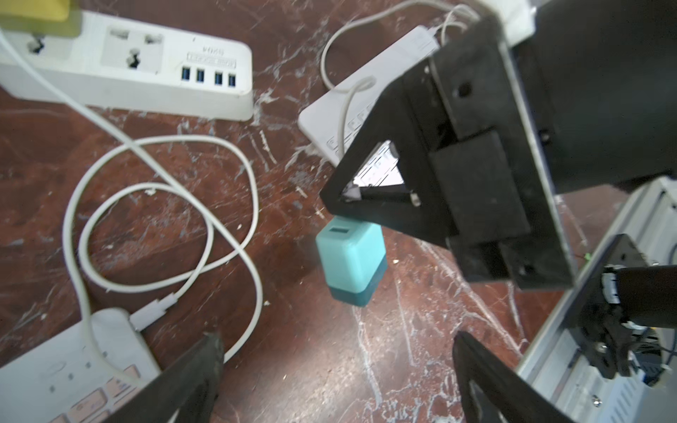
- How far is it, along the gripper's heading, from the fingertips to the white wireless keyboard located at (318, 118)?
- 18.5 centimetres ahead.
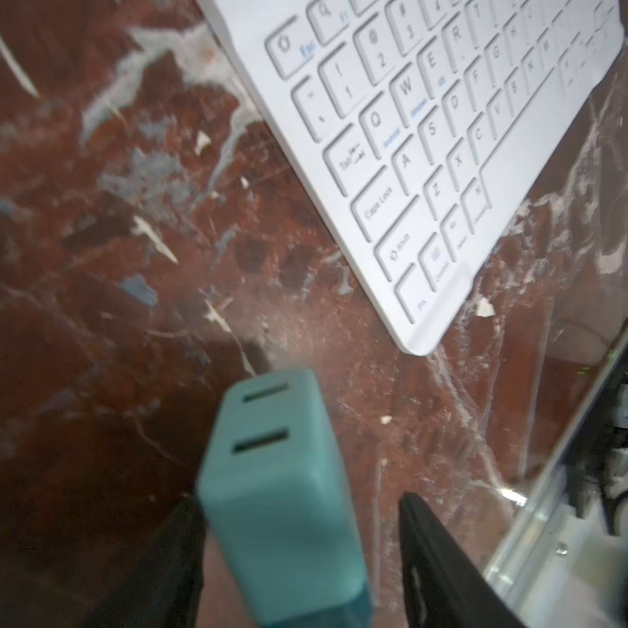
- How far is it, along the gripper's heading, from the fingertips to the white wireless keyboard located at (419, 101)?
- 7.7 centimetres ahead.
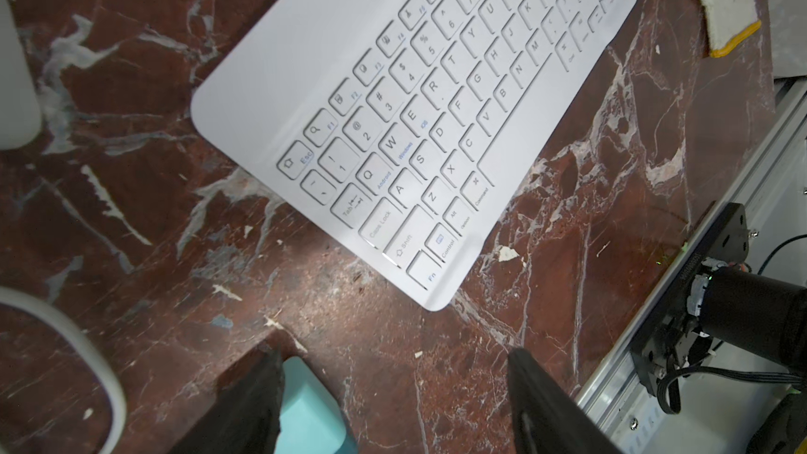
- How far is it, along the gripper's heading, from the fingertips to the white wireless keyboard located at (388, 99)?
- 8.6 centimetres ahead.
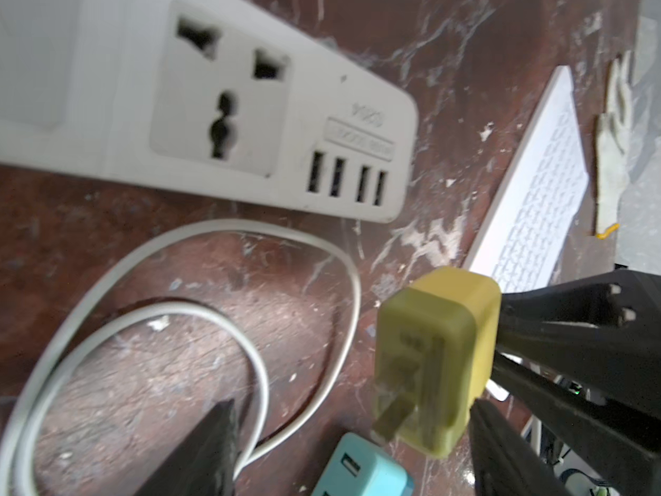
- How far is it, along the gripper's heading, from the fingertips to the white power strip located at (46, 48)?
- 1.2 centimetres ahead.
